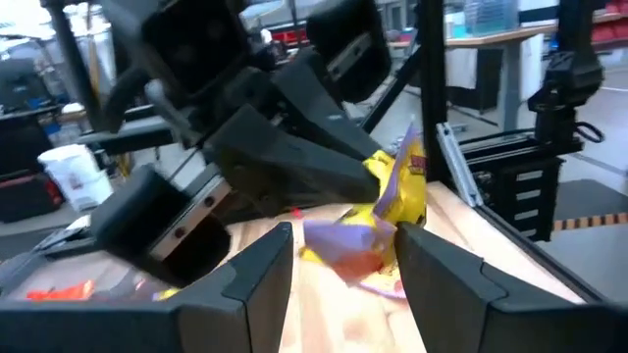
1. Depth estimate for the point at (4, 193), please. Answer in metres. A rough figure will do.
3.12 m
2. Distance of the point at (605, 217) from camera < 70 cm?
no
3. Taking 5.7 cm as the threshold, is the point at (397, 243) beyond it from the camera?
yes
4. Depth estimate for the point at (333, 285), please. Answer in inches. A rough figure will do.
15 in
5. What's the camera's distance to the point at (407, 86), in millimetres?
556 mm
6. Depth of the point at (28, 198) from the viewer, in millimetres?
3195 mm
